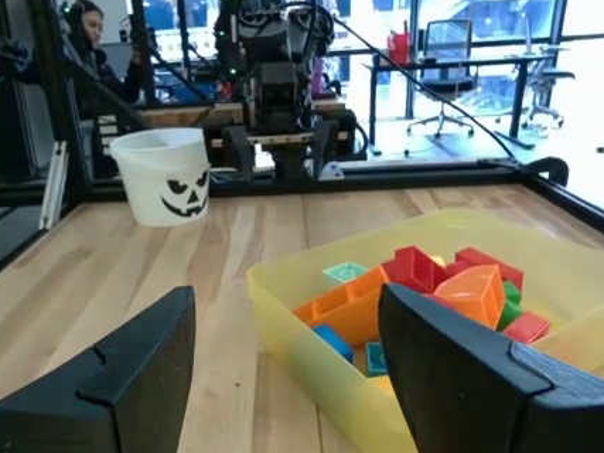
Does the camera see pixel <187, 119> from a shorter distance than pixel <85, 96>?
nope
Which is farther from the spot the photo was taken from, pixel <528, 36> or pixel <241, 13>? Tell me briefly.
My answer is pixel <528, 36>.
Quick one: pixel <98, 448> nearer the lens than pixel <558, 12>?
yep
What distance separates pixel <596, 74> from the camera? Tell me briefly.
It's about 437 centimeters away.
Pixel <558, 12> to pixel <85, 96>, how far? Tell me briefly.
465 centimeters or so.
